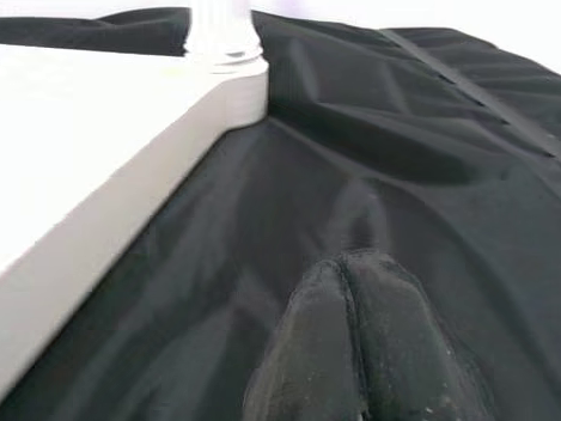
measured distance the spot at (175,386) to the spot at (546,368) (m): 0.110
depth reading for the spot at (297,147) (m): 0.285
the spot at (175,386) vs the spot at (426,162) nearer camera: spot at (175,386)
